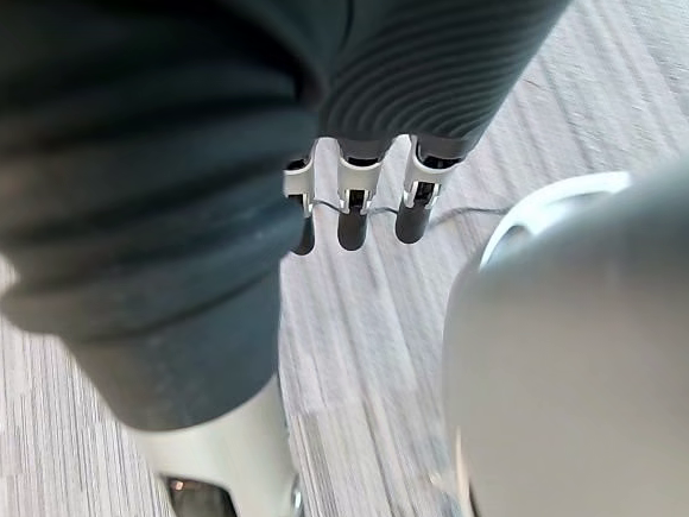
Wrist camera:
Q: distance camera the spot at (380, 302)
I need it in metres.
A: 0.642 m.
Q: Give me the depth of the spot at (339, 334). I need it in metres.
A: 0.665 m.
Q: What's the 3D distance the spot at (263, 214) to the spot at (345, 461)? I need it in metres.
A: 0.673 m.
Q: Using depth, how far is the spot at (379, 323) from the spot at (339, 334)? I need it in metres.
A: 0.081 m.
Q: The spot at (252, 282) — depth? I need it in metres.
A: 0.064 m.
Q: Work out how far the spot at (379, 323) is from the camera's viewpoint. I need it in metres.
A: 0.637 m.
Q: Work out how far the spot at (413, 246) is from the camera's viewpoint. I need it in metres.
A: 0.636 m.
